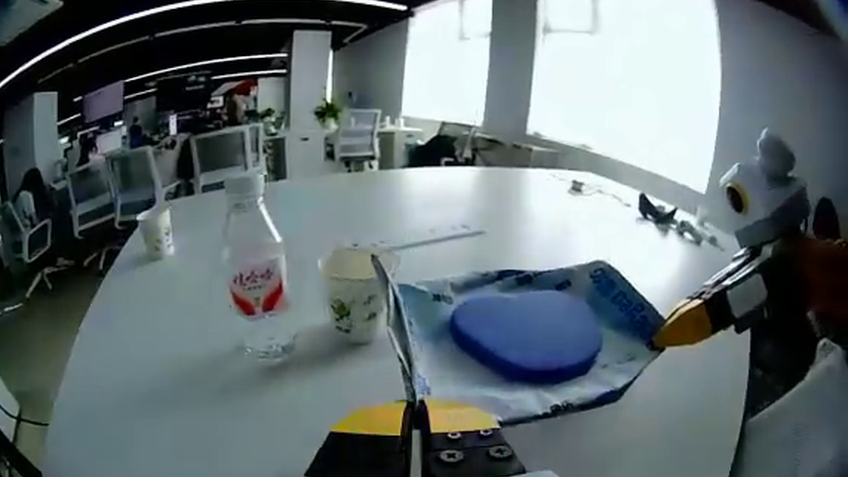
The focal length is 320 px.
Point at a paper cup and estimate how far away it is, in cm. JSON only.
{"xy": [355, 295], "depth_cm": 27.9}
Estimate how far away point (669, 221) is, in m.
0.872
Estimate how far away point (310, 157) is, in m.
2.857
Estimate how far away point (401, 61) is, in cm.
384.2
